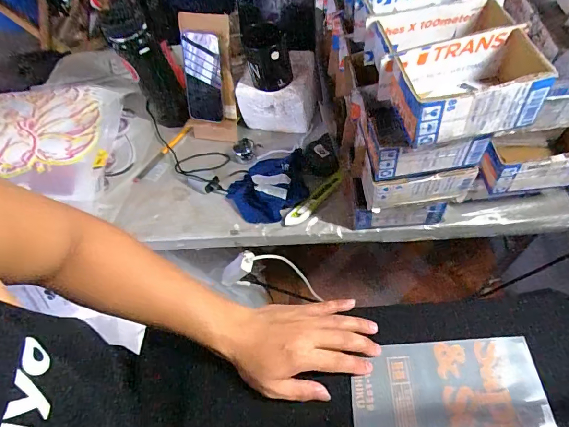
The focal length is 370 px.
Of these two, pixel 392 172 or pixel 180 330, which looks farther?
pixel 392 172

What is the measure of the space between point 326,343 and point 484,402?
179mm

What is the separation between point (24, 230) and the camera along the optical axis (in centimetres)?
34.7

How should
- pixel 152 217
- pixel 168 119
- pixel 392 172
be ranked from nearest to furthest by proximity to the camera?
pixel 392 172, pixel 152 217, pixel 168 119

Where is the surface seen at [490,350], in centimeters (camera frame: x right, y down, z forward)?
(23.1, 15.4, 40.5)

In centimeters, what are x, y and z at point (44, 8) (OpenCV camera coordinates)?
(-96.1, -82.8, 154.4)

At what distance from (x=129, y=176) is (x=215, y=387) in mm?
525

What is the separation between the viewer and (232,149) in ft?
2.627

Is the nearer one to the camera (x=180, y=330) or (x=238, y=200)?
(x=180, y=330)

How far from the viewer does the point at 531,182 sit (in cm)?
54.1

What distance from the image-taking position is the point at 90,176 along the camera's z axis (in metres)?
0.765

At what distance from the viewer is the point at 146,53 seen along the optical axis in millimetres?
716

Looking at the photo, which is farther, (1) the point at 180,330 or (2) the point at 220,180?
(2) the point at 220,180

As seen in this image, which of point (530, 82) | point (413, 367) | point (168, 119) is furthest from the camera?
point (168, 119)

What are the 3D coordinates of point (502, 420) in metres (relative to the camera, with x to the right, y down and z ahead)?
(0.227, 0.215, 0.376)

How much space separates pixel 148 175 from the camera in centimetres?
80.2

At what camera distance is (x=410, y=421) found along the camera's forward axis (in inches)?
15.38

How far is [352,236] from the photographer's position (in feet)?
2.228

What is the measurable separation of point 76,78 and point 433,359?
1.151 m

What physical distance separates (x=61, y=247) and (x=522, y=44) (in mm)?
555

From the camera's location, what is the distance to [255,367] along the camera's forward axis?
0.402 m

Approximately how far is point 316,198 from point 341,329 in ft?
1.102

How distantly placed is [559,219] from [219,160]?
2.169 ft
